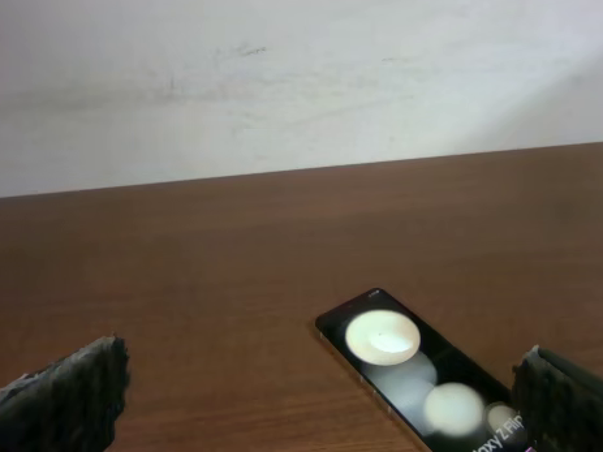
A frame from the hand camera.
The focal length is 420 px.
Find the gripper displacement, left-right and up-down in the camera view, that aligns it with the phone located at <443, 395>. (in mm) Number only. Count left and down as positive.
(-74, 151)
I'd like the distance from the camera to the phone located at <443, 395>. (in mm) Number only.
273
